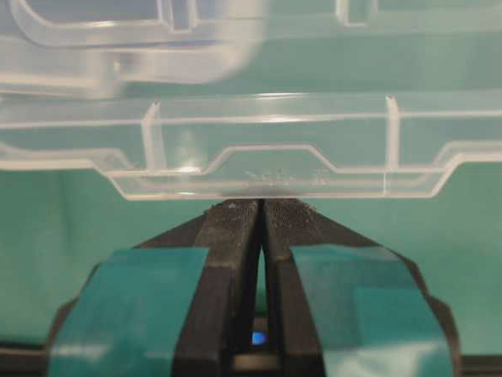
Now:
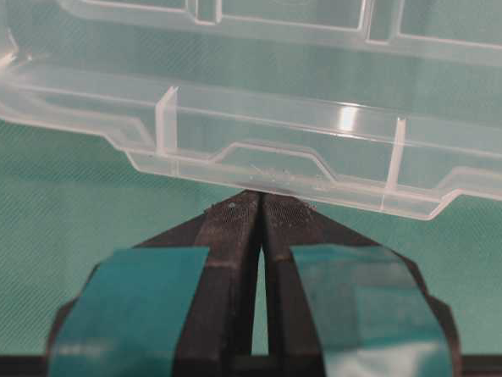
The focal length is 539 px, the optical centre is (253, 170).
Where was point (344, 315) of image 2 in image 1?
on the gripper
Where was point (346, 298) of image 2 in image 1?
on the gripper
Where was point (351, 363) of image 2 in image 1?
on the gripper
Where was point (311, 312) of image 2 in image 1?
on the gripper
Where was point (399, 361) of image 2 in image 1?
on the gripper
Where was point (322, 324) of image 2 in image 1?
on the gripper
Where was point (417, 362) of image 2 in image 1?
on the gripper
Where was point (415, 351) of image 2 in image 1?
on the gripper
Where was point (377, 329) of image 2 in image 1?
on the gripper
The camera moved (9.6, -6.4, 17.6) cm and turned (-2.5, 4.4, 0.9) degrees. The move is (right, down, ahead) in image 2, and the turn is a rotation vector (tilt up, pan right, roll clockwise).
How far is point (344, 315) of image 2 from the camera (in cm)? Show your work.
Match in image 1: it moves with the camera, so can't triangulate
Estimated depth ≈ 7.1 cm
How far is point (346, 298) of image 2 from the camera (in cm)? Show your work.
Match in image 1: it moves with the camera, so can't triangulate
Estimated depth ≈ 7.4 cm
